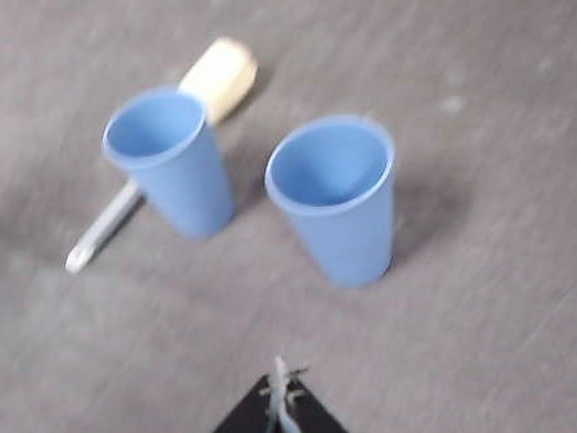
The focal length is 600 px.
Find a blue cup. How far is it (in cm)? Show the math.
Location: (328, 176)
Endpoints: (327, 277), (330, 117)
Apparent span = √((330 - 327)² + (277 - 117)²) = 160 px
Actual span ≈ 11.7 cm
Distance = focal length × actual span / apparent span = 600 × 11.7 / 160 = 43.9 cm
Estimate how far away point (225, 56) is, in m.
0.586
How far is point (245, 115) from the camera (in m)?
0.603
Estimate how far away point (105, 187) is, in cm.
59.8
